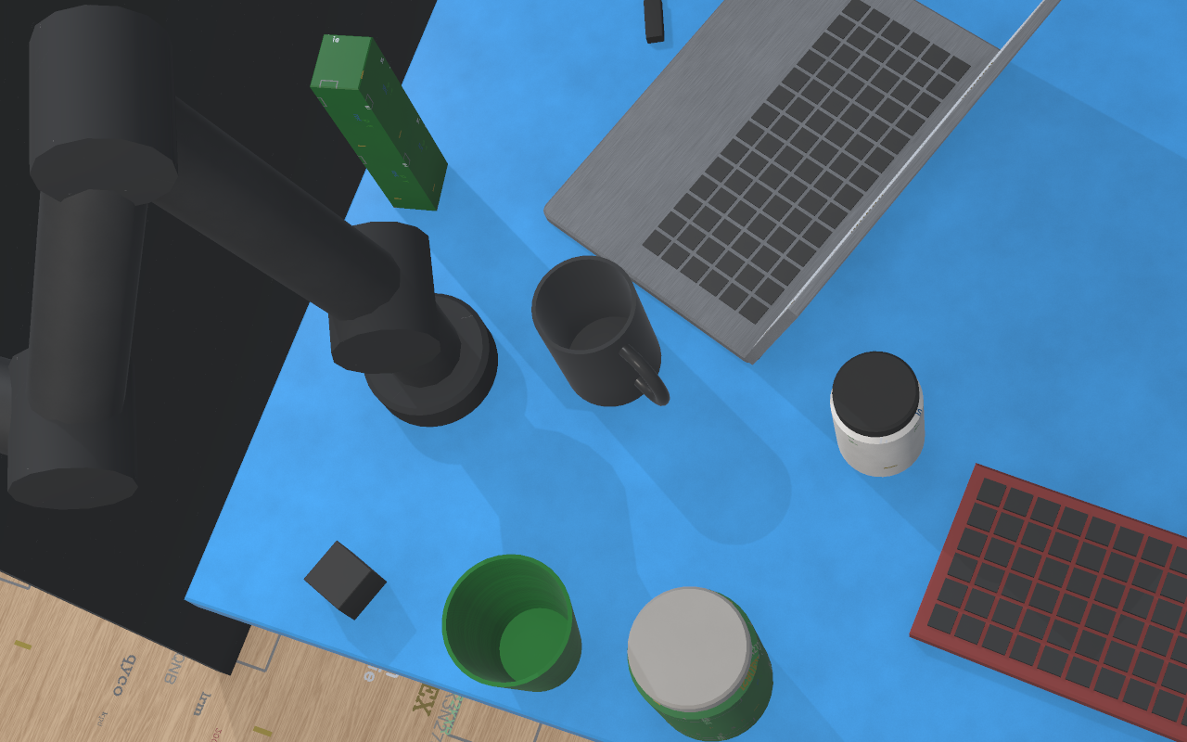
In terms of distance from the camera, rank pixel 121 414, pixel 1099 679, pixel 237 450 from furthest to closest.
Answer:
pixel 237 450, pixel 1099 679, pixel 121 414

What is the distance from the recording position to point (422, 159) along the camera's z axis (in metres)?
1.289

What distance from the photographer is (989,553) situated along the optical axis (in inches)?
44.66

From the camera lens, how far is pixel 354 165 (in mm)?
2048

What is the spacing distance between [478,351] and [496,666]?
0.235 m

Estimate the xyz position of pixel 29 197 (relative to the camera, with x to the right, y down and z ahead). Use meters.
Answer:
(-0.500, -0.154, 1.478)

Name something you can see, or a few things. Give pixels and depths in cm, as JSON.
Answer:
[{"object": "box", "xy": [379, 121], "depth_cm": 119.9}, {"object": "cup", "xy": [512, 625], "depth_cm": 119.6}]

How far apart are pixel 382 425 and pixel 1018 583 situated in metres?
0.484

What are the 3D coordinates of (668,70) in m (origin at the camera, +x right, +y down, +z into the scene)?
(0.059, -0.239, 1.323)

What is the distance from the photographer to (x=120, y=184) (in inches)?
35.19

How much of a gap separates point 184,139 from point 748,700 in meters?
0.495

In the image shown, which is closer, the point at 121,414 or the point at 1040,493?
the point at 121,414

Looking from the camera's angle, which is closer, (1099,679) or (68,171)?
(68,171)

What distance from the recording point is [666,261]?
1264mm

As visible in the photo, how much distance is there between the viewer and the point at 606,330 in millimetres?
1263

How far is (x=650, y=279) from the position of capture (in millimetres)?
1262

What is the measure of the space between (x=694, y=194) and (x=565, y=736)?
0.902 meters

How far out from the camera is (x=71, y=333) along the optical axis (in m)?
0.950
